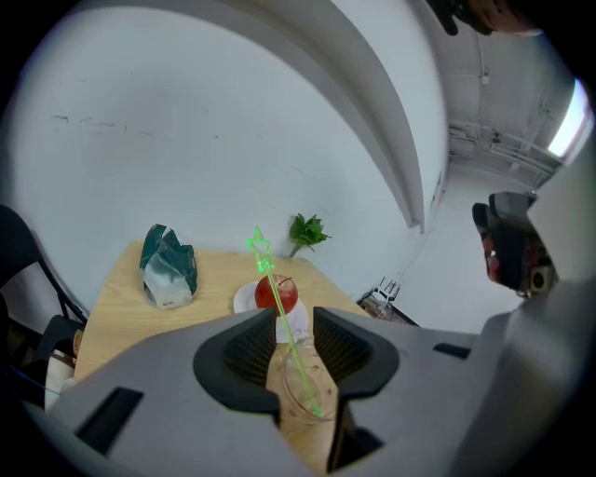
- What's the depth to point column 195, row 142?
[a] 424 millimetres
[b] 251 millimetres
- [b]
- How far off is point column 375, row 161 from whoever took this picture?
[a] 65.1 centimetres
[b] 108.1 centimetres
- [a]
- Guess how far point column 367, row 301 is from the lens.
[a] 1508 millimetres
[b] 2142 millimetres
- [a]
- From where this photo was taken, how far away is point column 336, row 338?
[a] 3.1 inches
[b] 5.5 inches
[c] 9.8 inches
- [a]
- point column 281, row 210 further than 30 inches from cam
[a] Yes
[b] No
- [b]
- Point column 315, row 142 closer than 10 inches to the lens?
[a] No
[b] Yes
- [a]
